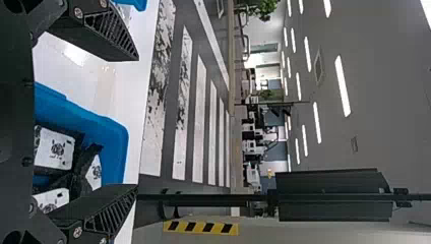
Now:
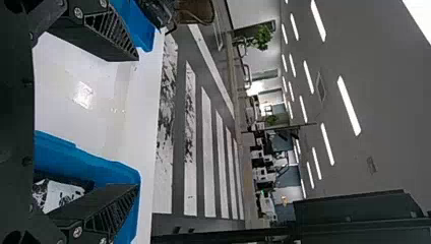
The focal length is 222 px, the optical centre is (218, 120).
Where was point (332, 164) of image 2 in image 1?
[319, 142]
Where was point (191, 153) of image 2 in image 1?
[183, 120]
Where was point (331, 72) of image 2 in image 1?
[331, 52]
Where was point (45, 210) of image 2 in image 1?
[39, 153]
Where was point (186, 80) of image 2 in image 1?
[182, 47]
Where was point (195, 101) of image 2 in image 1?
[190, 69]
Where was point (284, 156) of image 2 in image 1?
[274, 131]
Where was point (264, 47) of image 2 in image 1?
[267, 18]
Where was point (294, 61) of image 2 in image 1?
[295, 36]
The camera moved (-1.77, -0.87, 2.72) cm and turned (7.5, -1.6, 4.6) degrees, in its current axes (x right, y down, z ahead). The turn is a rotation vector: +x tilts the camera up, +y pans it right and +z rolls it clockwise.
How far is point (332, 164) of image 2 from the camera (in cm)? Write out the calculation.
Same point in image 1: (319, 142)
Lens distortion: small
Corrected for the turn = (319, 142) rotated by (-7.5, 1.6, -4.6) degrees = (331, 164)
Disparity in x = 331 - 332 = -1 px, too small to triangulate
Depth ≈ 633.0 cm
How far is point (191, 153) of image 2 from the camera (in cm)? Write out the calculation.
Same point in image 1: (183, 120)
Lens distortion: small
Corrected for the turn = (183, 120) rotated by (-7.5, 1.6, -4.6) degrees = (190, 152)
Disparity in x = 190 - 191 = -1 px, too small to triangulate
Depth ≈ 307.7 cm
